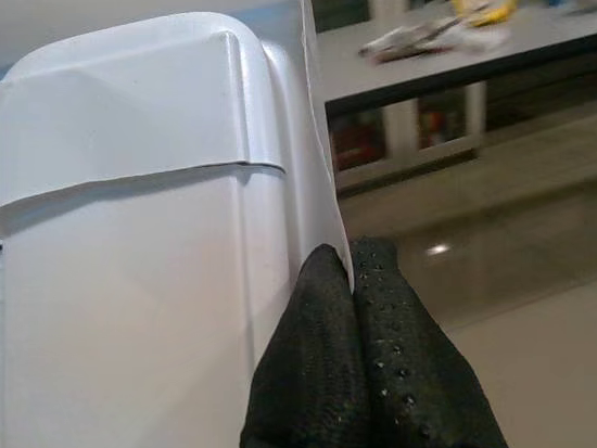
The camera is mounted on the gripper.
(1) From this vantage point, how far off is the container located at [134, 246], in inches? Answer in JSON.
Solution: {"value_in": 3.9}
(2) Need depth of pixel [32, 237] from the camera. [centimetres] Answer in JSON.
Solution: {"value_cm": 10.4}
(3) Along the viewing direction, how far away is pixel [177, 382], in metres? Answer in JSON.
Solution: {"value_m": 0.092}
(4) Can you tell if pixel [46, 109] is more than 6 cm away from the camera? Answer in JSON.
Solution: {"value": true}
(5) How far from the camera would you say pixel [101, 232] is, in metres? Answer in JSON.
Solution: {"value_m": 0.101}
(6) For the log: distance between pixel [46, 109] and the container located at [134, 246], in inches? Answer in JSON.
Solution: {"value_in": 1.6}
